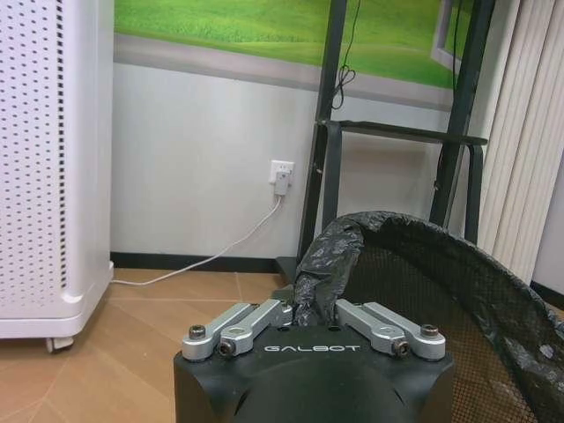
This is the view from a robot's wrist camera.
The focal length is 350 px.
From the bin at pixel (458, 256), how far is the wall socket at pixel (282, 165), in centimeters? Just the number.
103.6

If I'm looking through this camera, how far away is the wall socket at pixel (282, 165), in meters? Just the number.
1.268

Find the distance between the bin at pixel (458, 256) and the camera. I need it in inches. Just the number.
10.4

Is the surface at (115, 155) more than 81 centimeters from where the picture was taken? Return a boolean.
True

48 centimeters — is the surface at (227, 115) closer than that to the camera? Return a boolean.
False

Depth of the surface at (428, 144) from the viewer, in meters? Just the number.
1.377

